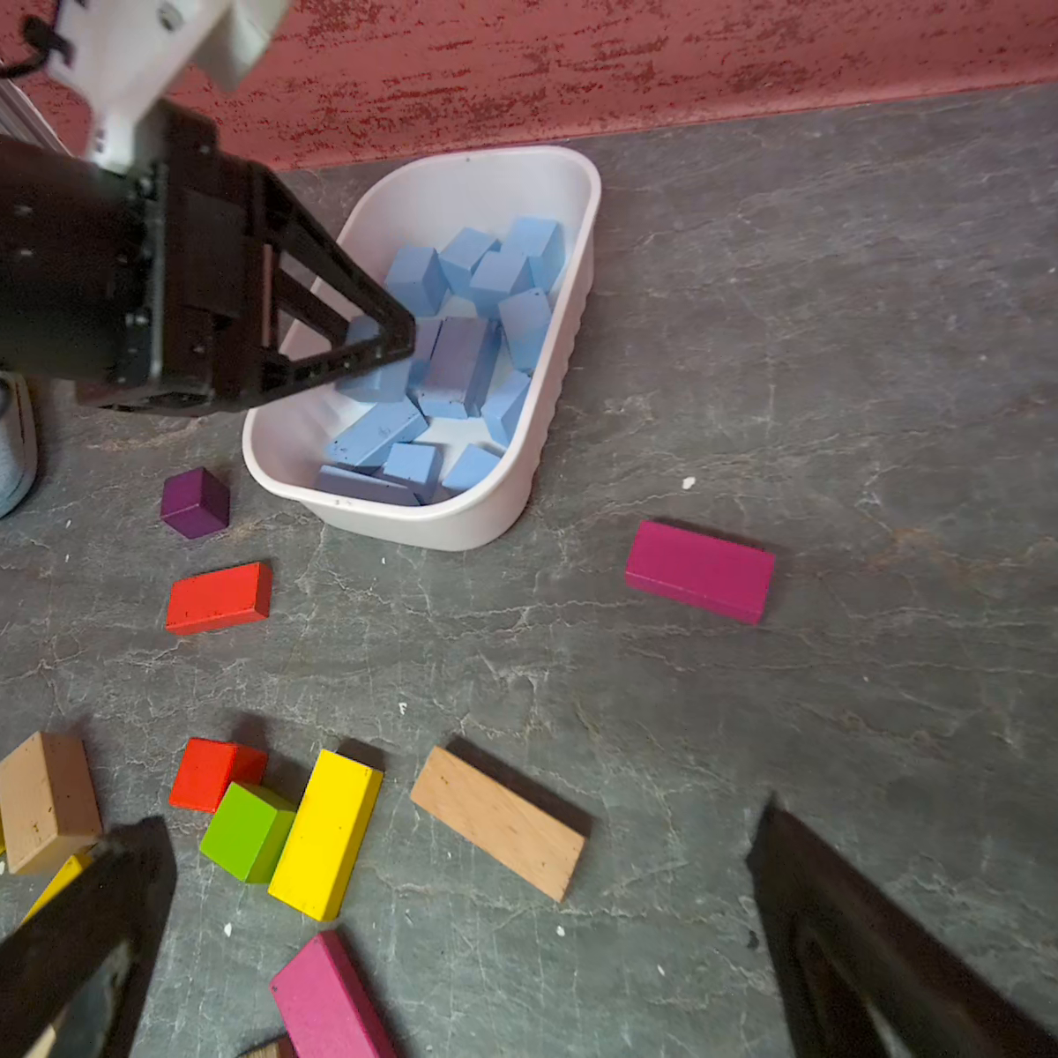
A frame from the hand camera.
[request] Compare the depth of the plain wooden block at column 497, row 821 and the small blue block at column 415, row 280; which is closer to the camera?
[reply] plain wooden block
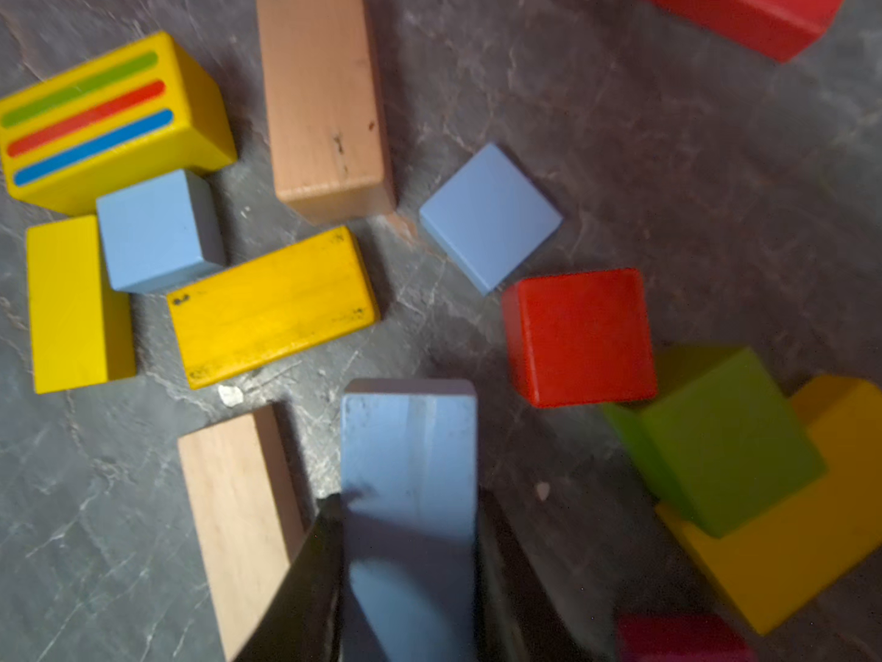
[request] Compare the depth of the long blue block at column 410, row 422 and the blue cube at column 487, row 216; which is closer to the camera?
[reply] long blue block
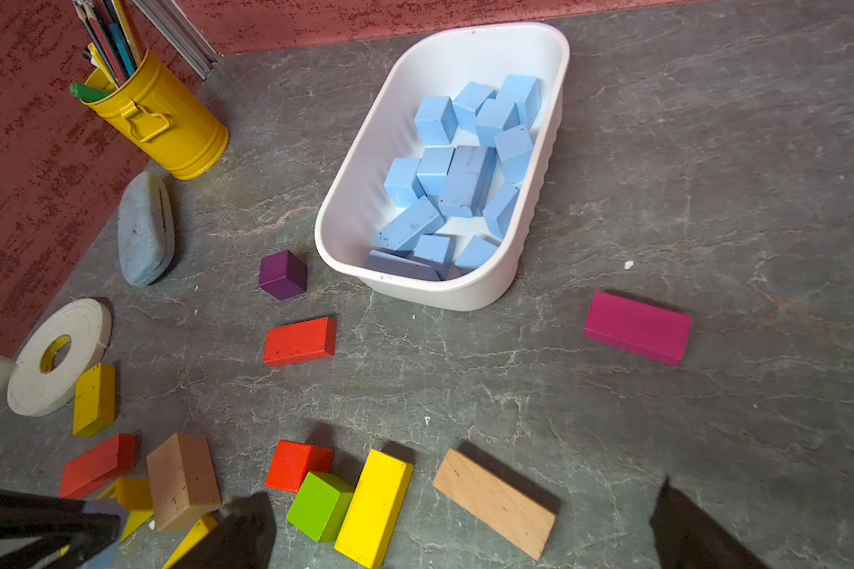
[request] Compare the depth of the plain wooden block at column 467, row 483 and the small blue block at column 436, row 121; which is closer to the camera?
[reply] plain wooden block
